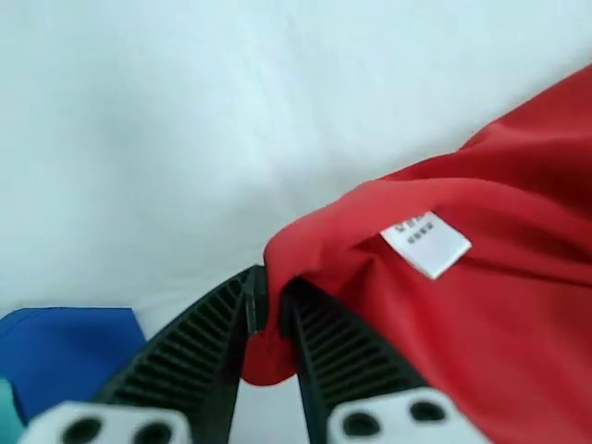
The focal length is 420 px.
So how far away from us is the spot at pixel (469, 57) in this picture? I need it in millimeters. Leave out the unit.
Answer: 143
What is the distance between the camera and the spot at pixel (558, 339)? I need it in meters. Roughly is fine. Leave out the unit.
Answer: 0.14
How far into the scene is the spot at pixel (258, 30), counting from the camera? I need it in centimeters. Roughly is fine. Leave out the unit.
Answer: 16
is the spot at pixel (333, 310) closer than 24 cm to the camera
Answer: Yes.
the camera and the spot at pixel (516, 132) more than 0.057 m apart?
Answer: Yes.
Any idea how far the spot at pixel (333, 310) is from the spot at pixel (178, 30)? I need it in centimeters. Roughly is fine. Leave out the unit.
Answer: 14
